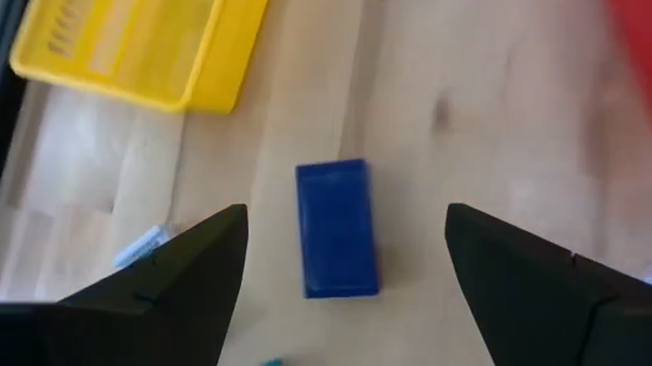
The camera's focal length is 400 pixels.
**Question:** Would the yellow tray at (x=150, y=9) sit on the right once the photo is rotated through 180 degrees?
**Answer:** Yes.

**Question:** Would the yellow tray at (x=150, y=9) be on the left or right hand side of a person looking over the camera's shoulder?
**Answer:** Left.

